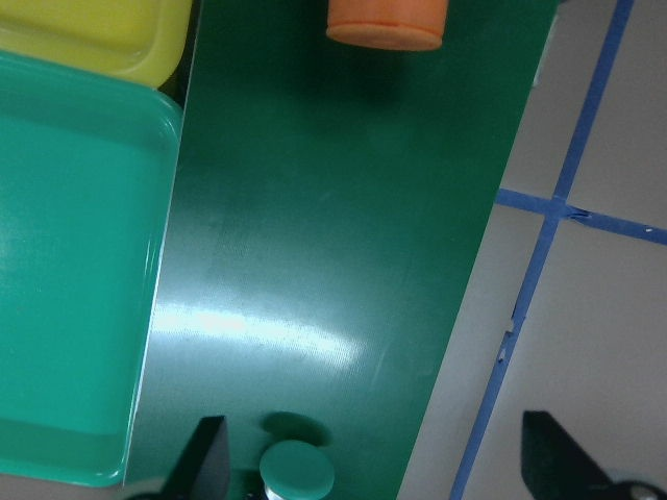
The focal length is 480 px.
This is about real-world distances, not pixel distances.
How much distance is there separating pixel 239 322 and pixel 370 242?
0.076 metres

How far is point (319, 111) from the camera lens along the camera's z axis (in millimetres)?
217

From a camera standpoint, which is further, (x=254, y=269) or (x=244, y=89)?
(x=254, y=269)

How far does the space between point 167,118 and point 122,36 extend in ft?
0.193

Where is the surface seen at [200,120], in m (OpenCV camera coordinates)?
(-0.059, -0.058, 0.214)

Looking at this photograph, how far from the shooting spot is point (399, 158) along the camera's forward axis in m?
0.224

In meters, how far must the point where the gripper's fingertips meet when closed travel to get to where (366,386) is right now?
0.094

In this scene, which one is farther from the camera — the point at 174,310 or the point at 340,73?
the point at 174,310

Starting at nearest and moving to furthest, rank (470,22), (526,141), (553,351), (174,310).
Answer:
(470,22), (174,310), (526,141), (553,351)

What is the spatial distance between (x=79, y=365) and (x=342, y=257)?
0.648 feet

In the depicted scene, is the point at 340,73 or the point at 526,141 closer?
the point at 340,73

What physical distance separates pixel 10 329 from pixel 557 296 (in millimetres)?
356

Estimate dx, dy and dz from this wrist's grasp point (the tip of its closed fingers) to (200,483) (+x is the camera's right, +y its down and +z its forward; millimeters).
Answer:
(-45, -2, -44)

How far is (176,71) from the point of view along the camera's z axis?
25.3 cm

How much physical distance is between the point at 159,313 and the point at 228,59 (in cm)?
12.2

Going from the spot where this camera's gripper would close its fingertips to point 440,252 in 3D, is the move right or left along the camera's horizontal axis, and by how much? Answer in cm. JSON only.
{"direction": "right", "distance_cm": 3.9}

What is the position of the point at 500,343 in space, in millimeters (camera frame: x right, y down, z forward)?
(115, 64, 337)

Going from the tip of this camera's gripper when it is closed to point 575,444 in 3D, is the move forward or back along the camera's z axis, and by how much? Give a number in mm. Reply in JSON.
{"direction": "back", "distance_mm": 37}

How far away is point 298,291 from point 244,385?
59 millimetres

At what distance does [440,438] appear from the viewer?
1.158 feet

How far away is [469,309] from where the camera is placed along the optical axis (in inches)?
12.90

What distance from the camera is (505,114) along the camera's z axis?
22.1cm

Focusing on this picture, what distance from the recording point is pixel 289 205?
22.7cm

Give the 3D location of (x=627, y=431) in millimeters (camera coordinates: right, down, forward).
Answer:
(225, 138, 369)

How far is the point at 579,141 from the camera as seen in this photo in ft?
0.994

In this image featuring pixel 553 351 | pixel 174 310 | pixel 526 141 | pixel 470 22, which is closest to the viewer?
pixel 470 22

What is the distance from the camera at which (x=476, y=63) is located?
0.705ft
